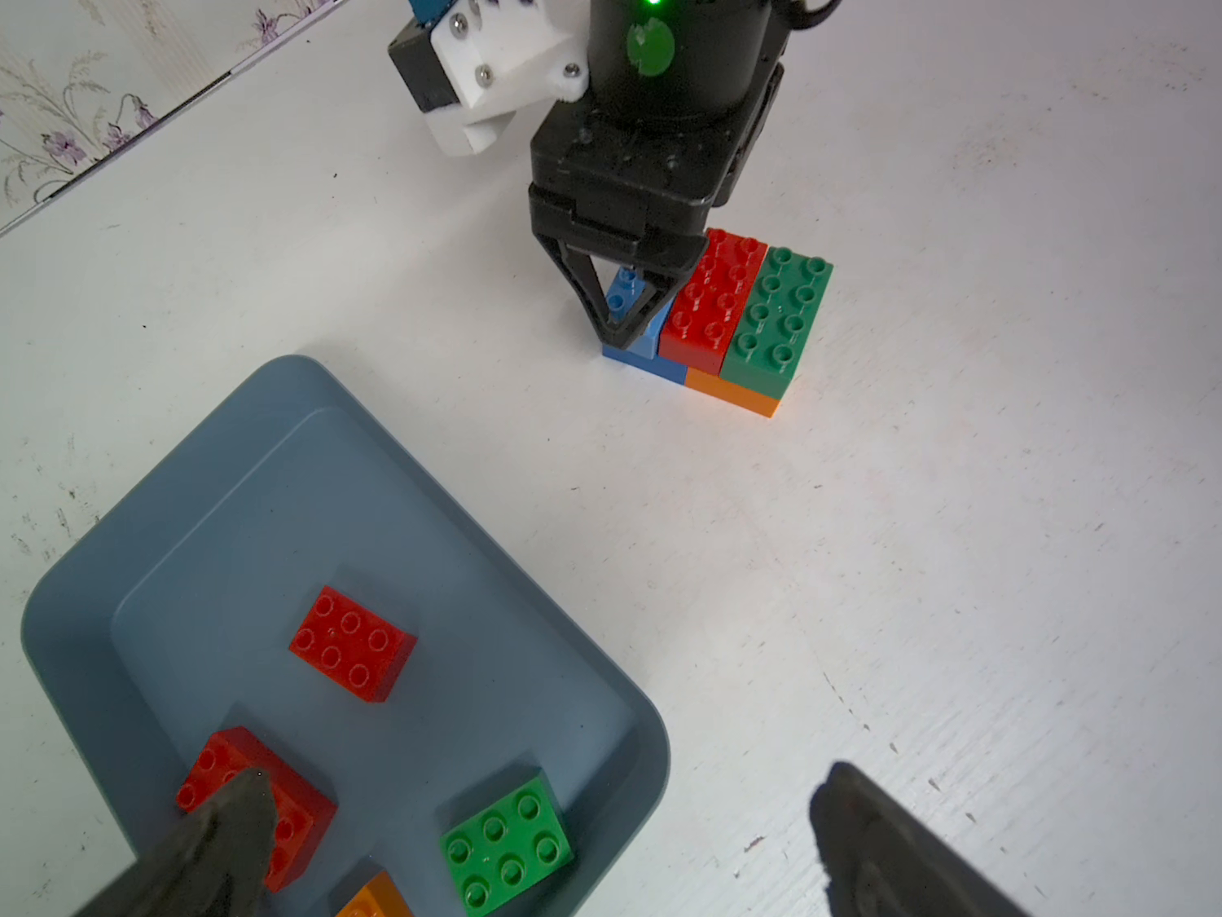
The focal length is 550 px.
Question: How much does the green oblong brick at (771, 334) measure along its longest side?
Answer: 6.5 cm.

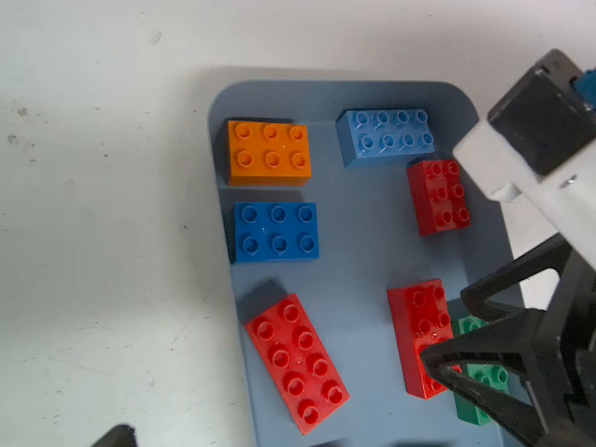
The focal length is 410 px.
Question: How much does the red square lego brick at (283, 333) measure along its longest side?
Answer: 6.4 cm.

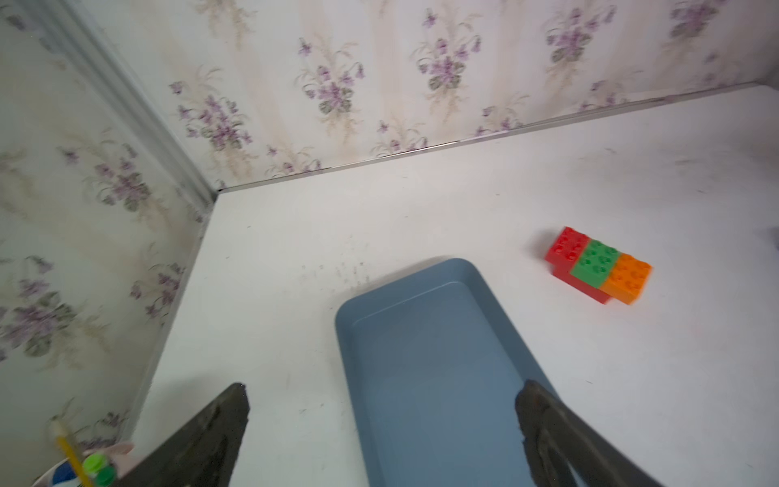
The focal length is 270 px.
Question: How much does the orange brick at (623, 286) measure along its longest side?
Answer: 5.2 cm.

